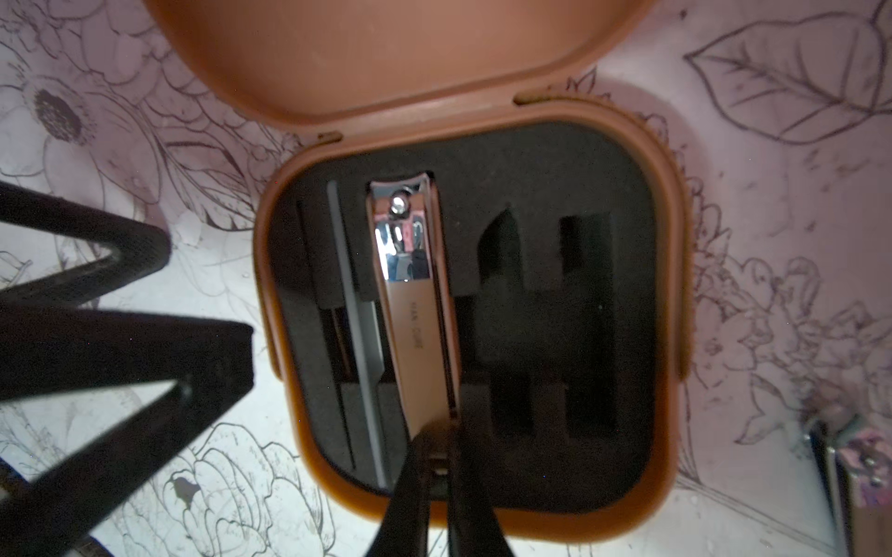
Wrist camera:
Please tell me how long the small clipper at (401, 204) is.
0.066 m
Hey, how wide's the small clipper at (401, 204)?
0.019 m
